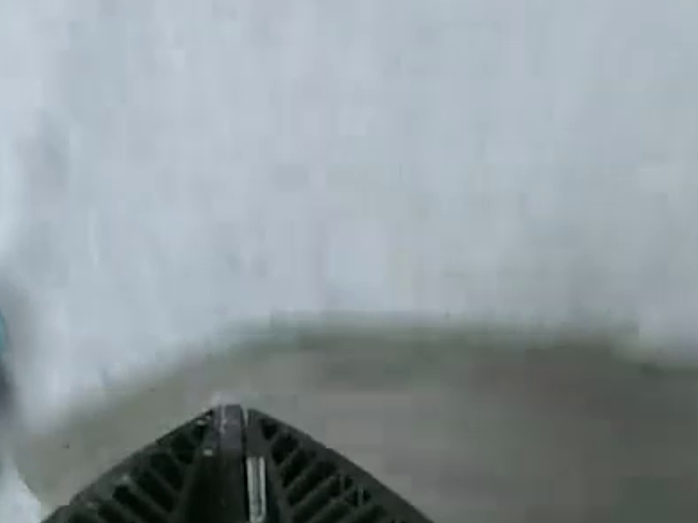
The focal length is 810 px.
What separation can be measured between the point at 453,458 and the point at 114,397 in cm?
13.1

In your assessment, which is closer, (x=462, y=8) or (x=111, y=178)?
(x=111, y=178)

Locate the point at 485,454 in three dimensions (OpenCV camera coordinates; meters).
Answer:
(0.051, 0.073, 0.309)

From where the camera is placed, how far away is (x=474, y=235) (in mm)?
342

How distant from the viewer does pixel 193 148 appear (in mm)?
333

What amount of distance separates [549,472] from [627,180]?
0.130 metres

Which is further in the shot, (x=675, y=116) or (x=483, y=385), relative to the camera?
(x=675, y=116)

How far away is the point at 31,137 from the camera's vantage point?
12.74 inches

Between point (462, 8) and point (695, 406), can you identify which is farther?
point (462, 8)

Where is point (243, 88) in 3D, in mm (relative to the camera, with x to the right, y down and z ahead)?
(-45, -73, 343)

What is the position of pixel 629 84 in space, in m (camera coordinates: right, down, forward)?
(0.121, -0.077, 0.370)

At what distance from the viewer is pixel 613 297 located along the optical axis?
0.344m

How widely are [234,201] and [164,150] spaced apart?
0.036 metres

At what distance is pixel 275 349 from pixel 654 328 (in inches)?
6.12

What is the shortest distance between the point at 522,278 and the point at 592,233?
1.42 inches

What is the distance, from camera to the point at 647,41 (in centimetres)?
37.7

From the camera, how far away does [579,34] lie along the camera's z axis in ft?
1.224

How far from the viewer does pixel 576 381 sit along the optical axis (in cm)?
32.1

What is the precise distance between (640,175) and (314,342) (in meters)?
0.158

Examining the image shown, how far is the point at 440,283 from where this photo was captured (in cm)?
33.5

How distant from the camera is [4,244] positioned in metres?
0.311
